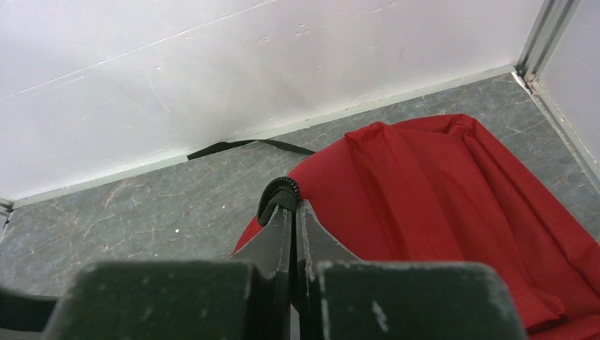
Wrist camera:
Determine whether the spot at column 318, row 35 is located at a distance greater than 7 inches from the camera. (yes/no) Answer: Yes.
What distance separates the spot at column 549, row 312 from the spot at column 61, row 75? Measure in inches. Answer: 28.3 inches.
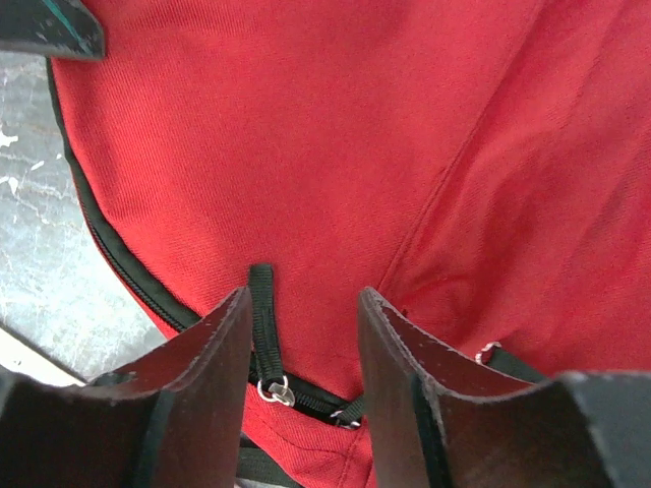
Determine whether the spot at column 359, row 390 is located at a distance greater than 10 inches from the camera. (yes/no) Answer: No.
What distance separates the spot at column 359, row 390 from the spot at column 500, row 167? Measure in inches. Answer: 4.4 inches.
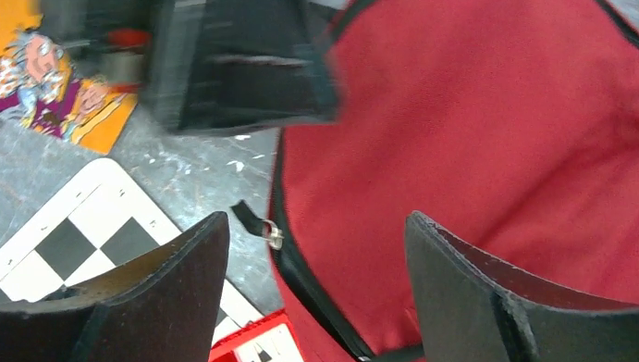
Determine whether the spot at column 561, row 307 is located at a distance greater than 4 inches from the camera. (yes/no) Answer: No.
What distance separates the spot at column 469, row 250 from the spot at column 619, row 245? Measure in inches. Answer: 8.3 inches.
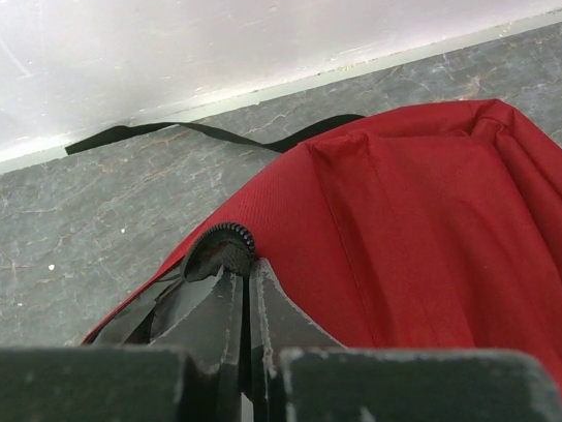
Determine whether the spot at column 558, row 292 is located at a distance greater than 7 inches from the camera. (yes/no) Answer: Yes.
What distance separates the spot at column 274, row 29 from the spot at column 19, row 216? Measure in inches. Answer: 15.3 inches.
